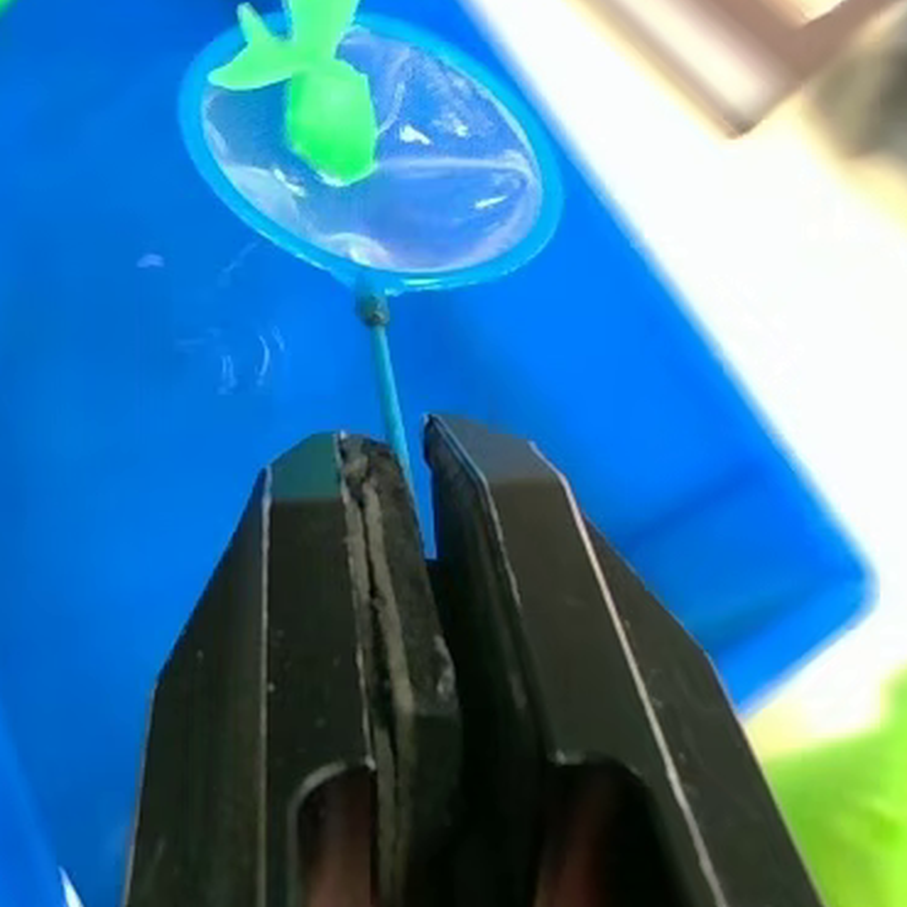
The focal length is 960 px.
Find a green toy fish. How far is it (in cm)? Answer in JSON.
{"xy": [334, 126], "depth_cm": 18.3}
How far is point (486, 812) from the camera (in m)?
0.062
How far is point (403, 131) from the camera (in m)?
0.189
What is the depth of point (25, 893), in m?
0.115
